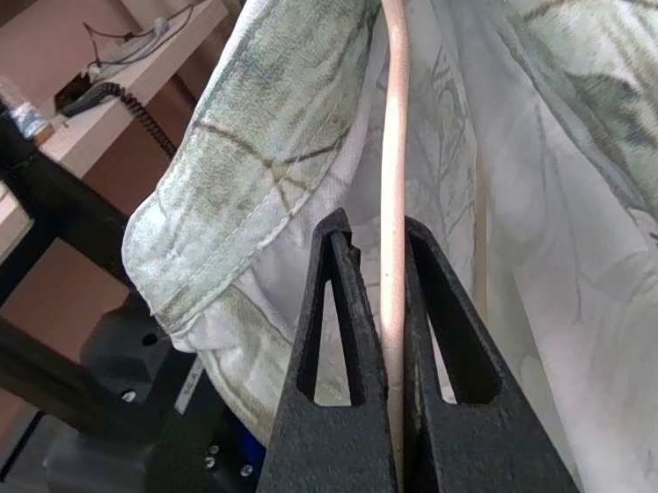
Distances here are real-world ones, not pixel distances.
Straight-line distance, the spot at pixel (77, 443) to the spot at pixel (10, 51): 127.5 cm.
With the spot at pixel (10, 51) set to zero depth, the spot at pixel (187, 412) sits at -96.5 cm.
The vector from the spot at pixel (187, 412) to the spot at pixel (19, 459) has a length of 30.5 cm.
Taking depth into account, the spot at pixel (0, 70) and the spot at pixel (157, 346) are 123.8 cm apart.
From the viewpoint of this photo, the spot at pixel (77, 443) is 28.7 cm away.
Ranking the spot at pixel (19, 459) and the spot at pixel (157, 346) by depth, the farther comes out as the spot at pixel (19, 459).
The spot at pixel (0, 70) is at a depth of 125.3 cm.
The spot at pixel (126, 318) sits 32.4 cm from the camera.
